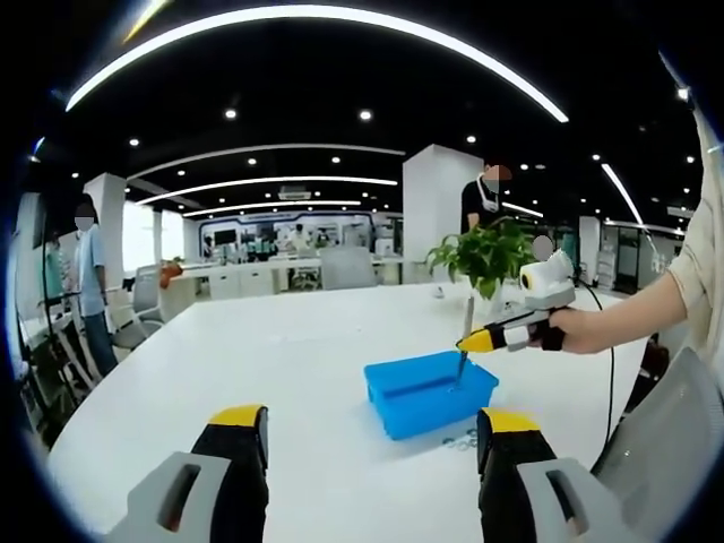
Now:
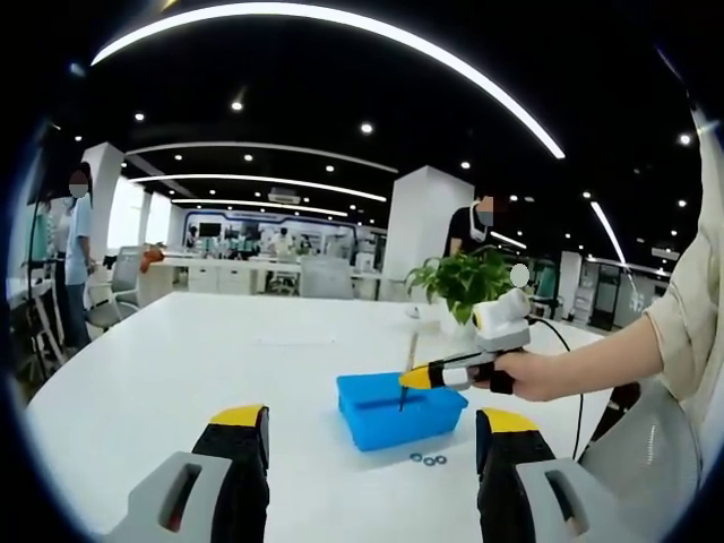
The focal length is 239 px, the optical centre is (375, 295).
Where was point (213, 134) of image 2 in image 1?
[212, 144]
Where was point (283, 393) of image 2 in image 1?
[308, 389]
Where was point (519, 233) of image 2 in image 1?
[535, 202]
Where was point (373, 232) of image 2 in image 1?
[389, 217]
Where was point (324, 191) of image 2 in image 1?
[333, 183]
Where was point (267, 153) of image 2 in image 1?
[271, 154]
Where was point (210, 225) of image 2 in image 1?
[225, 233]
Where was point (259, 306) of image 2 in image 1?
[280, 304]
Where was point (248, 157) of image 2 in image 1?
[252, 161]
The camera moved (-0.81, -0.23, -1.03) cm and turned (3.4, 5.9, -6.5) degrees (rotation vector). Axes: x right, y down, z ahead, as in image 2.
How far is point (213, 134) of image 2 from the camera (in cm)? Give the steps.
Same point in image 1: (212, 144)
Lens distortion: too large to triangulate
Depth ≈ 232.5 cm
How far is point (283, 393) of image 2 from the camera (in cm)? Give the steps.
Same point in image 1: (308, 389)
Lens distortion: too large to triangulate
Depth ≈ 35.5 cm
